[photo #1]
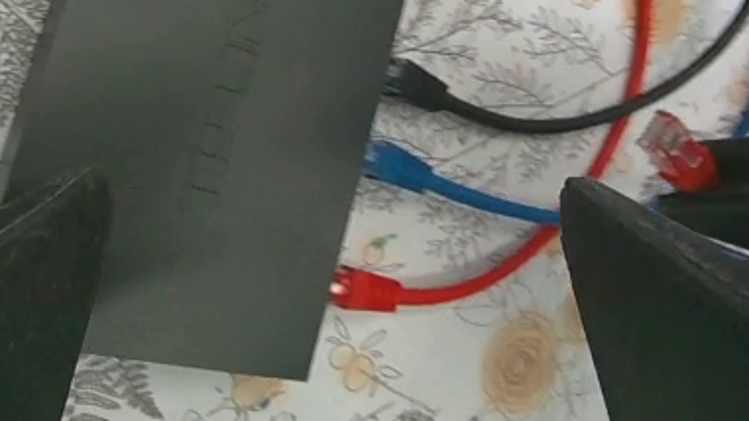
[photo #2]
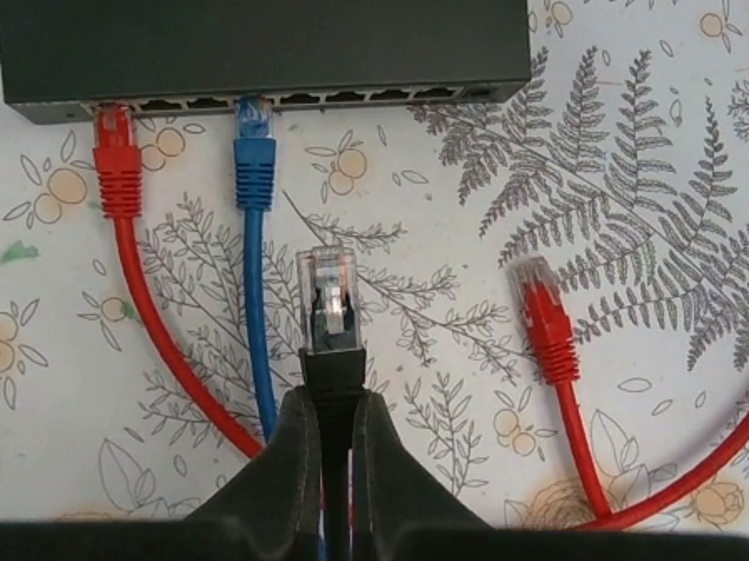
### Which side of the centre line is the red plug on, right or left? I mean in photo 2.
left

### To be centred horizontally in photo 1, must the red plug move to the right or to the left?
left

